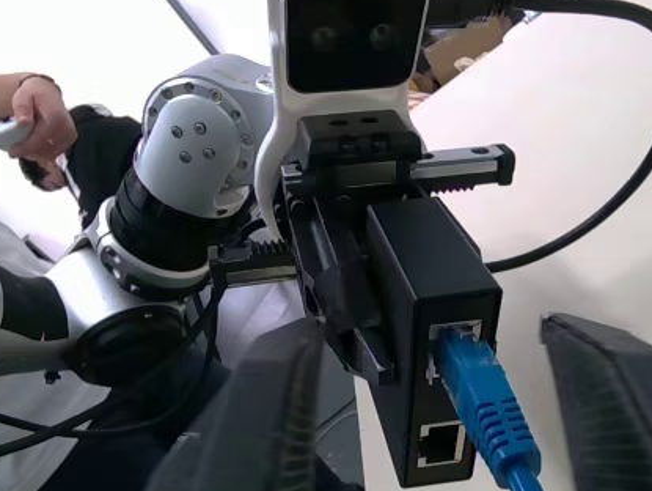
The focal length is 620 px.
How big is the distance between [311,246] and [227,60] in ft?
0.474

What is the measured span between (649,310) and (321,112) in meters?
0.178

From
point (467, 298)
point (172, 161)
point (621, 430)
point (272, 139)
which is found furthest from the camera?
point (172, 161)

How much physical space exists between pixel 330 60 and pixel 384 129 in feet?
0.086

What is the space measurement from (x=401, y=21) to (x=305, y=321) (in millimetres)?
105

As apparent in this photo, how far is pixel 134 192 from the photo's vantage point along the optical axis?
0.305m

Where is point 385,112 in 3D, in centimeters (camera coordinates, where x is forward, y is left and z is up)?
(19.4, -1.9, 4.1)

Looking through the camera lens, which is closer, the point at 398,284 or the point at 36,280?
the point at 398,284

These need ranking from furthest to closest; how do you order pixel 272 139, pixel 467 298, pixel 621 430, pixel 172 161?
pixel 172 161 → pixel 272 139 → pixel 467 298 → pixel 621 430

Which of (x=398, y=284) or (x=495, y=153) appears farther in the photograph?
(x=495, y=153)

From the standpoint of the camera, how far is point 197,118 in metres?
0.270

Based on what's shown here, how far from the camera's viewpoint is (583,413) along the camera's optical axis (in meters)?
0.081

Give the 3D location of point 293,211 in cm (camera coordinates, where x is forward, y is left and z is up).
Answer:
(19.0, 1.0, 1.0)

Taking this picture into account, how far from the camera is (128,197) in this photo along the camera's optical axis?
0.313m

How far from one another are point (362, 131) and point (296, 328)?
0.109m

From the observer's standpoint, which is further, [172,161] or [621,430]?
[172,161]

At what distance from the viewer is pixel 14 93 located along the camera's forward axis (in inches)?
33.89

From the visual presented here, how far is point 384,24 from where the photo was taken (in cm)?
17.0

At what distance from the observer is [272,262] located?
0.736 feet

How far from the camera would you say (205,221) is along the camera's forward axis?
0.307 m

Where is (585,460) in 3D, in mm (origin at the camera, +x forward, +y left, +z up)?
(80, -35, -29)

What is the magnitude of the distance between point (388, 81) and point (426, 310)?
8.3cm

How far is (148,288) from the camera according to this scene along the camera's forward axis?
0.330m
